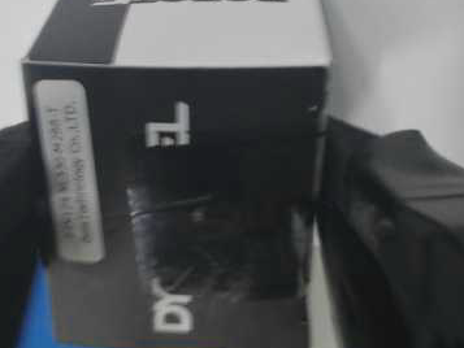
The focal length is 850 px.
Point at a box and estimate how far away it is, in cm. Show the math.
Position in the image: (177, 72)
Edge pixels: (40, 155), (321, 155)
Size in the image = 321 - 40 = 281 px
True size ~ 4.4 cm
Distance from the camera = focal length * true size / size in the image = 850 * 4.4 / 281 = 13.3 cm
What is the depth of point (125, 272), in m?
0.143
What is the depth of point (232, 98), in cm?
12.5
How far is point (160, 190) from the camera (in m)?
0.134
